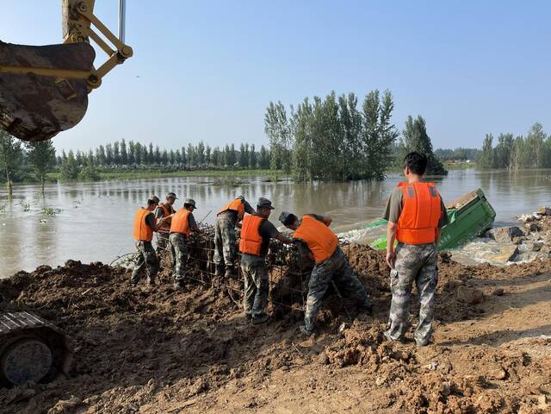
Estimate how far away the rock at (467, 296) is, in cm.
581.2
